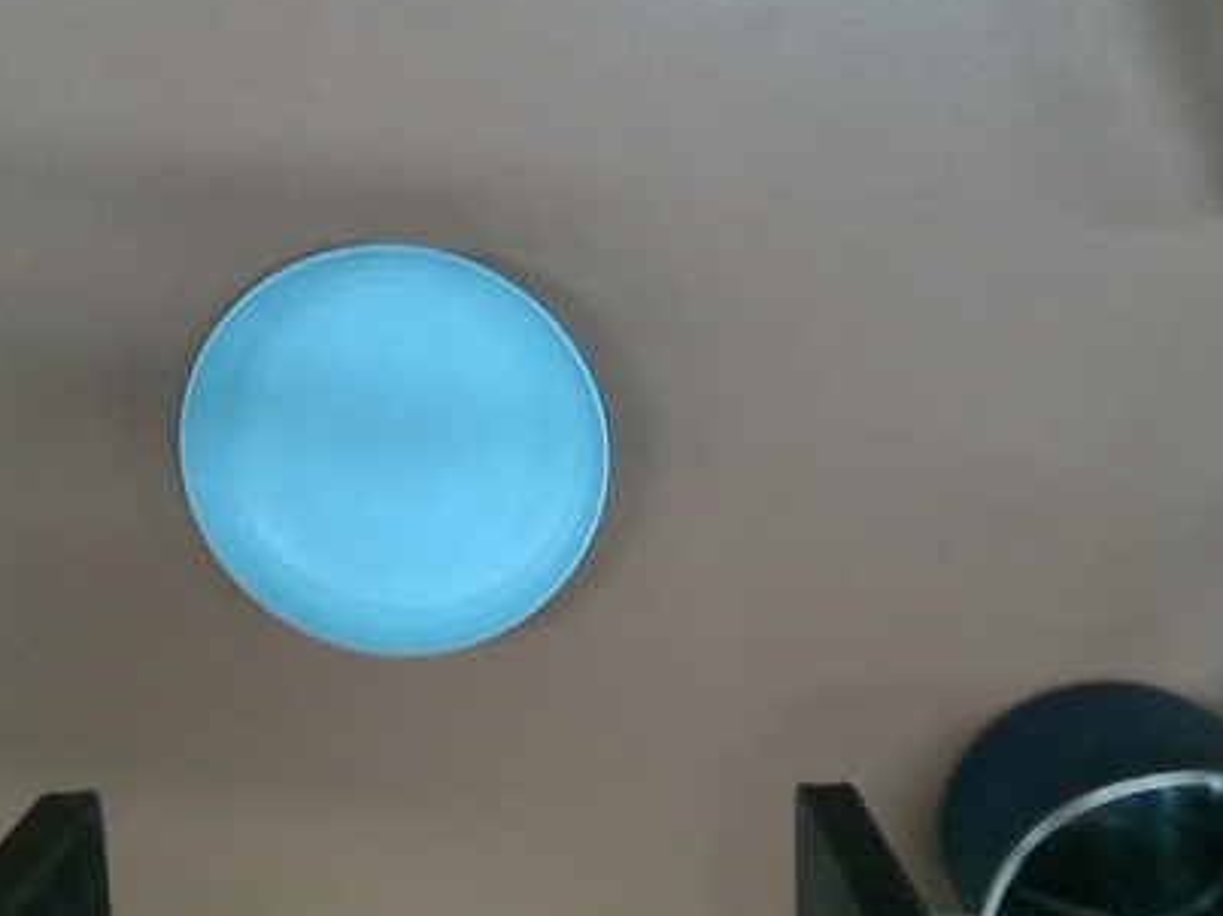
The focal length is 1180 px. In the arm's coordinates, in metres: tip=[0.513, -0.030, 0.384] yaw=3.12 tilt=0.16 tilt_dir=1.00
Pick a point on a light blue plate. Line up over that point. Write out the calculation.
Light blue plate: pixel (392, 423)
Spot straight below the gripper: (571, 292)
Error right in the picture ≈ -0.085 m
Error up in the picture ≈ -0.063 m
Picture right, in the arm's axes = (cos(yaw), sin(yaw)) = (cos(3.12), sin(3.12)) = (-1.000, 0.022)
Picture up, in the arm's axes = (-sin(yaw), cos(yaw)) = (-0.022, -1.000)
Move = error right × picture right + error up × picture up = -0.085 × (-1.000, 0.022) + (-0.063) × (-0.022, -1.000) = (0.086, 0.061) m
Goal = tip + move = (0.513, -0.030) + (0.086, 0.061) = (0.599, 0.031) m
Length of the move = √(0.086² + 0.061²) = 0.105 m
Lined up already (within 0.02 m)? 0.105 ≥ 0.02, so no
